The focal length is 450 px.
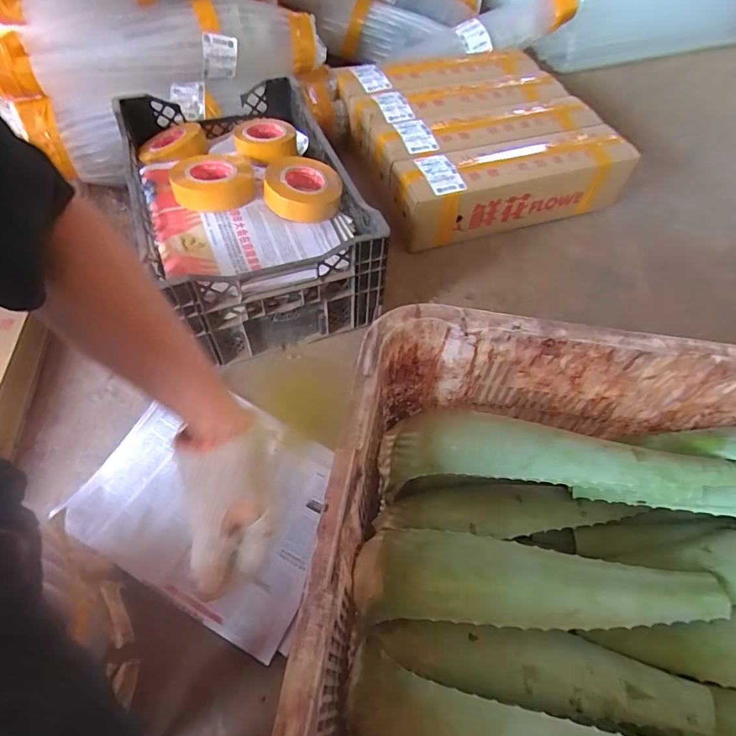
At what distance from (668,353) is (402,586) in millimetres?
368

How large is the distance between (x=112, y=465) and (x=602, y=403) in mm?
740

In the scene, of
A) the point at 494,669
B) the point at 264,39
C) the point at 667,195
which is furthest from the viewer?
the point at 667,195

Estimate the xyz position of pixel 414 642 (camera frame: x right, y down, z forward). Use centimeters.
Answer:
(4.7, 27.7, 45.0)

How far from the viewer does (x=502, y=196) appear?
1.039 m

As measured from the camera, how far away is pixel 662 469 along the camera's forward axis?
49.1 cm

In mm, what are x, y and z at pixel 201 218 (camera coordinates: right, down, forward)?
(-307, -276, 820)

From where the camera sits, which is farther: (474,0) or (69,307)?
(474,0)

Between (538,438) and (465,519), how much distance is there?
0.412 ft

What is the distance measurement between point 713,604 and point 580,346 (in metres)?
0.283

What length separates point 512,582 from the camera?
0.431 metres

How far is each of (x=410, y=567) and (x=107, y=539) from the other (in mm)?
486

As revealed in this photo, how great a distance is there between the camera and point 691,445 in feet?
1.751

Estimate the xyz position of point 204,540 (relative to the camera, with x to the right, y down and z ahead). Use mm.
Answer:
(-108, 114, 296)

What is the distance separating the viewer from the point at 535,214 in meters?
1.147

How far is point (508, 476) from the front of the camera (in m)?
0.492

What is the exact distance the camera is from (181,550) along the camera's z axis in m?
0.659

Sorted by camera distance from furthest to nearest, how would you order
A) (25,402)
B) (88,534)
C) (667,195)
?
(667,195), (25,402), (88,534)

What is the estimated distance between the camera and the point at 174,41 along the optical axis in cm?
102.4

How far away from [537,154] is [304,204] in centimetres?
62.6

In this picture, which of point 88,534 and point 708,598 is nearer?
point 708,598

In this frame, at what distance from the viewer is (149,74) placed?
3.441ft

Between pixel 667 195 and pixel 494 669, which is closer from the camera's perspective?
pixel 494 669
